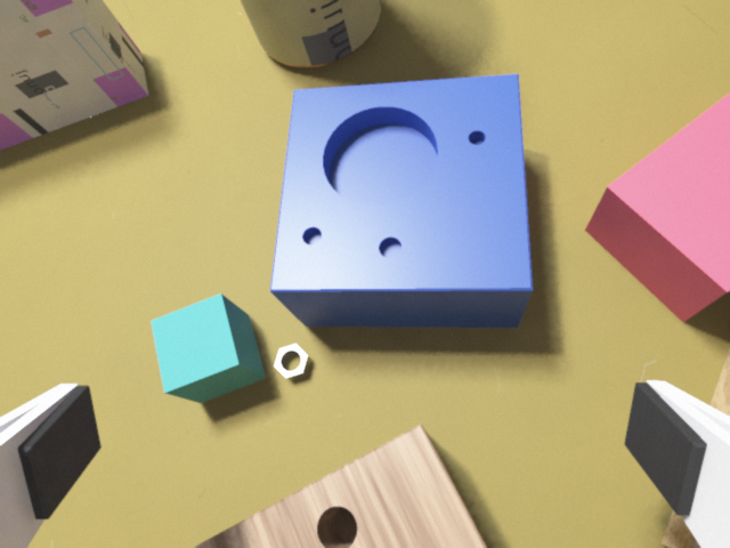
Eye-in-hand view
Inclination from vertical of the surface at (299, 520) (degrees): 90
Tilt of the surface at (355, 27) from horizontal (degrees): 90
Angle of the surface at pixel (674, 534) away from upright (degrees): 0
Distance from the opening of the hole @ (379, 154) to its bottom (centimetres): 0.8
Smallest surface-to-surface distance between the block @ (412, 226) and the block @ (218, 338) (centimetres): 1.7
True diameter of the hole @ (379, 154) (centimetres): 3.4
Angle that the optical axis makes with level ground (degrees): 67
